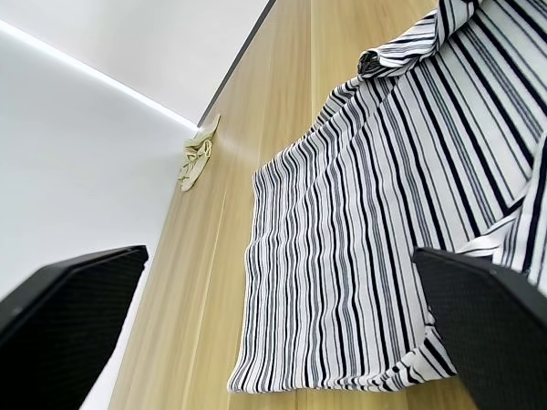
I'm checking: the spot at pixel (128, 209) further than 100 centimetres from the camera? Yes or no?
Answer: No
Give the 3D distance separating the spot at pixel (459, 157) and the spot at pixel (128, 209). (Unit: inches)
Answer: ~33.9 inches
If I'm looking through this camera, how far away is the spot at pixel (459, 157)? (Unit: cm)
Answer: ~18.5 centimetres
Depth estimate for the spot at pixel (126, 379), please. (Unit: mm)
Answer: ~624 millimetres
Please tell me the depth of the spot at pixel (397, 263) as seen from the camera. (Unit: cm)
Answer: ~19.1 centimetres
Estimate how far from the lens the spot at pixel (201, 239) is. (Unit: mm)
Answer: ~568 millimetres
